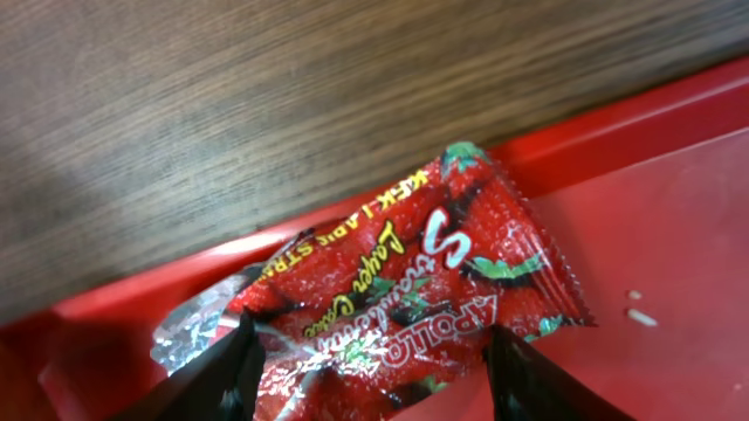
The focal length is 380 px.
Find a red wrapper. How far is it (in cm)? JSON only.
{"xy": [376, 302], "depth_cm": 8.3}
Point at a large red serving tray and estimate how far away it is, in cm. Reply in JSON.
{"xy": [633, 173], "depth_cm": 9.0}
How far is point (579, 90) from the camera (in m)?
0.092
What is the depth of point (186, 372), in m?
0.068
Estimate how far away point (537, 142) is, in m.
0.079
